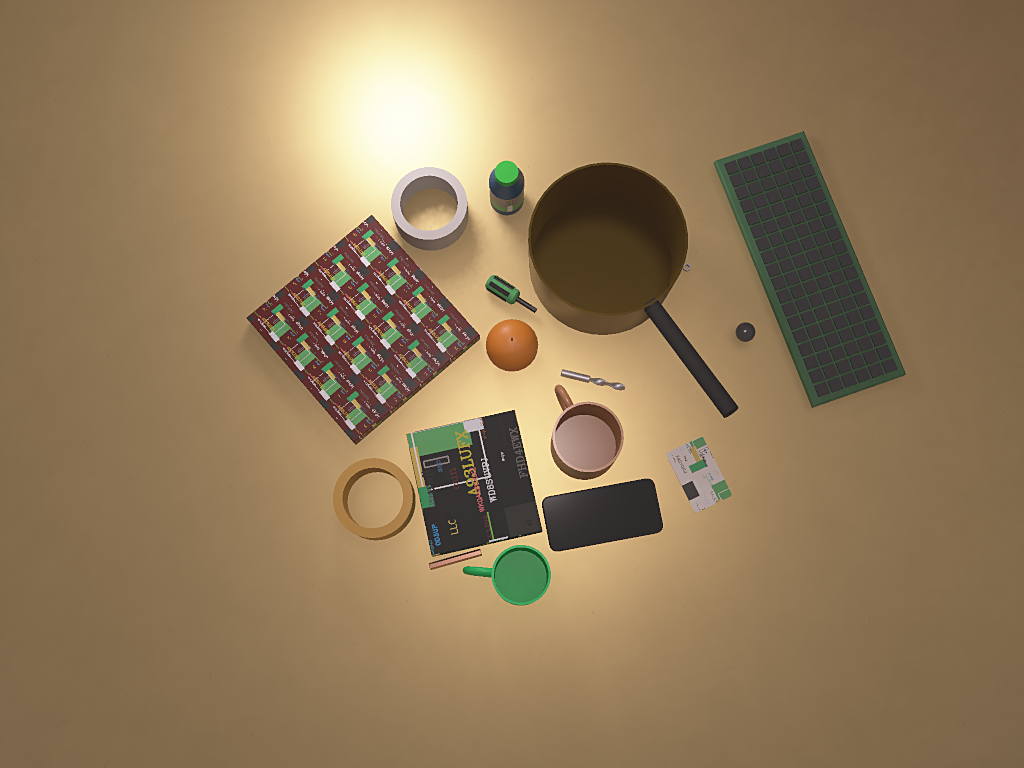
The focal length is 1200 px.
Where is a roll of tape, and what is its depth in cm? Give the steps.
Position in the image: (420, 183)
Opposite edges: (429, 167), (429, 250)
Size in the image = 250 - 167 = 83 px
Actual size ≈ 10.9 cm
Depth = focal length · actual size / size in the image = 1200 · 10.9 / 83 = 157.6 cm
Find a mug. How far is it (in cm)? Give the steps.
Position in the image: (517, 574)
Opposite edges: (500, 554), (522, 605)
Size in the image = √((522 - 500)² + (605 - 554)²) = 56 px
Actual size ≈ 6.9 cm
Depth = focal length · actual size / size in the image = 1200 · 6.9 / 56 = 147.9 cm
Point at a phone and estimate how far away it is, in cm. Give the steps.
Position in the image: (602, 514)
Opposite edges: (546, 525), (658, 504)
Size in the image = √((658 - 546)² + (525 - 504)²) = 114 px
Actual size ≈ 14.6 cm
Depth = focal length · actual size / size in the image = 1200 · 14.6 / 114 = 153.7 cm
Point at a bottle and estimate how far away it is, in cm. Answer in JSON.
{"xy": [506, 188], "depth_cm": 154.4}
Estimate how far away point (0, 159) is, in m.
1.642
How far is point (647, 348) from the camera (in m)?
1.592
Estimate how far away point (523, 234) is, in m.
1.622
